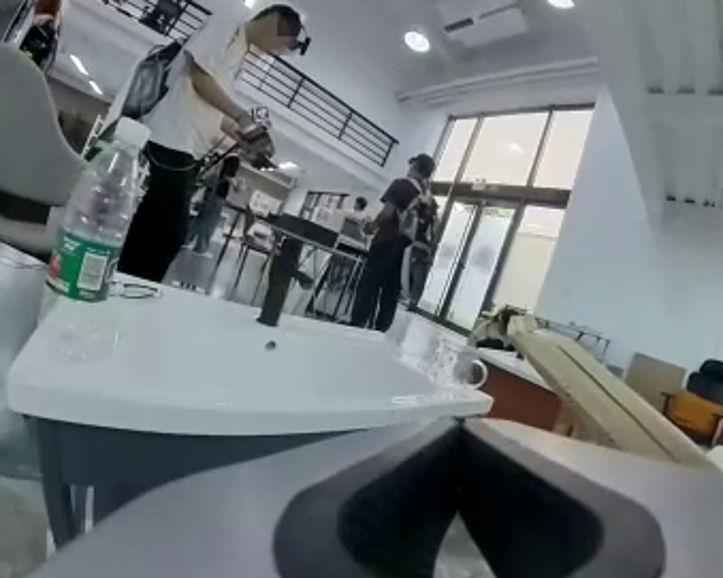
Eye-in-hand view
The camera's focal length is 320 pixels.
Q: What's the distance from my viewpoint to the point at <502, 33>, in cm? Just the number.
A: 372.3
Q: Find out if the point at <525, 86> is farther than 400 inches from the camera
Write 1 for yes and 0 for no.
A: 0
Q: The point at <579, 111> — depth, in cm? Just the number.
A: 383.3
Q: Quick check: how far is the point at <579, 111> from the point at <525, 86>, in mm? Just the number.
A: 1098
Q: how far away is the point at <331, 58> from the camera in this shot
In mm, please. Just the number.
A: 5068
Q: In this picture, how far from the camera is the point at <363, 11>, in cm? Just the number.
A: 457.7
